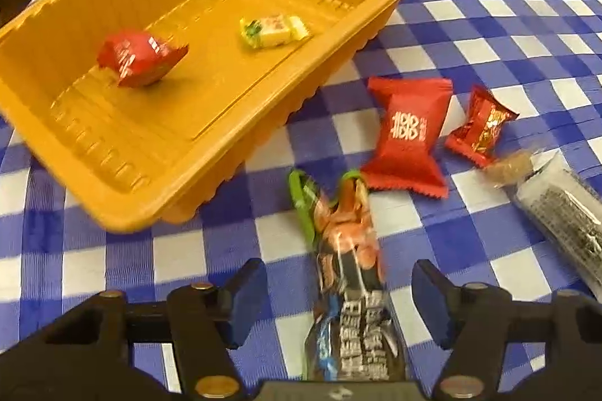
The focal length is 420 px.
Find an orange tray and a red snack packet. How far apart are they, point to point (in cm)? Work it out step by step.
Orange tray: pixel (140, 156), depth ~ 22.4 cm
Red snack packet: pixel (401, 163), depth ~ 21.3 cm
Offset across the image ~ 14.8 cm
Depth offset = 22.4 - 21.3 = 1.1 cm
Total distance = sqrt(offset across the image**2 + depth offset**2) = sqrt(14.8**2 + 1.1**2) = 14.8 cm
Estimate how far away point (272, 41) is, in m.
0.279
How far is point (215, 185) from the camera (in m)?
0.202
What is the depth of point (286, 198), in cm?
21.6
